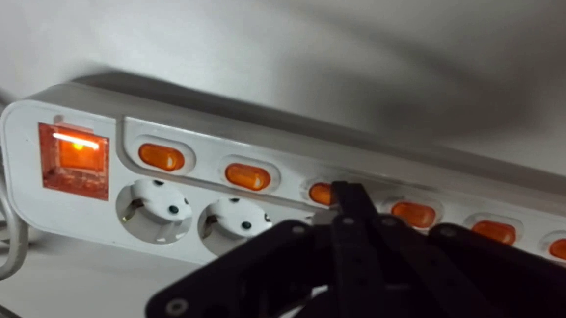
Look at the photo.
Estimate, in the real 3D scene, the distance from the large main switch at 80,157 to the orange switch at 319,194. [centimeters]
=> 11.5 cm.
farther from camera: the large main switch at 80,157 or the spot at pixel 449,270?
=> The large main switch at 80,157.
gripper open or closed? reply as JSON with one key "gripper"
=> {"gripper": "closed"}
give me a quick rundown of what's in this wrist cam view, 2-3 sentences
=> A white power strip lies diagonally across a pale surface, with a row of small orange switches and round sockets below them. A larger square switch at its left end is glowing orange. The black gripper comes in from the bottom and covers part of the strip.
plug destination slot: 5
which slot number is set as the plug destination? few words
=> slot 5
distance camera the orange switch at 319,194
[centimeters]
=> 17.5 cm.
